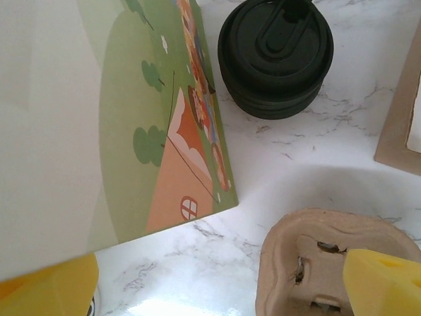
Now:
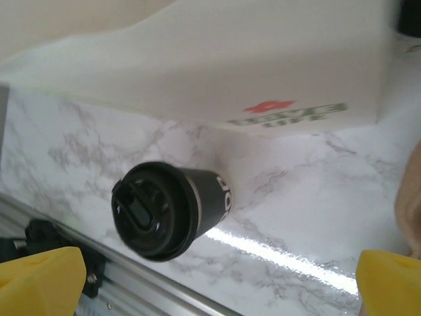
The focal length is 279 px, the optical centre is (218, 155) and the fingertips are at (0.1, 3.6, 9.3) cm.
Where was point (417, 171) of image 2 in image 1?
[269, 265]
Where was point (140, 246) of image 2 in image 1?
out of view
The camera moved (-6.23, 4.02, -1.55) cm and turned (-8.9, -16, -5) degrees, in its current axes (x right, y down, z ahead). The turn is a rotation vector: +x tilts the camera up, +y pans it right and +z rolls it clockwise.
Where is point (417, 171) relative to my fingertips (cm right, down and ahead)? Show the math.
Same point in image 1: (269, 265)
Lens distortion: small
Corrected for the turn = (269, 265) rotated by (8.9, 16, 5) degrees = (342, 232)
Parallax in x = 342 - 417 = -75 px
Pixels from centre = 342 - 218 = 124 px
Depth = (focal length * move right - pixels from centre * move ahead) / parallax = (279 * (-6.23) - 124 * (-1.55)) / (-75) = (-1738.17 - (-192.2)) / (-75) = -1545.97 / (-75) = 20.6 cm
Right of the camera ≈ 14.9 cm
Down from the camera ≈ 1.2 cm
Offset = (right, down, depth) - fingertips = (14.9, 1.2, 20.6) - (0.1, 3.6, 9.3) = (14.8, -2.4, 11.3) cm
Between the fingers? no
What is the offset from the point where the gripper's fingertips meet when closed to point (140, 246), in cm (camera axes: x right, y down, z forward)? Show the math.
Same point in image 1: out of view, so can't triangulate
Depth by eye ≈ 23.8 cm
Right of the camera = (x - centre x) * depth / focal length = (140 - 218) * 23.8 / 279 = -6.7 cm
Down from the camera = (y - centre y) * depth / focal length = (246 - 155) * 23.8 / 279 = 7.8 cm
Offset = (right, down, depth) - fingertips = (-6.7, 7.8, 23.8) - (0.1, 3.6, 9.3) = (-6.8, 4.2, 14.5) cm
Between the fingers? no
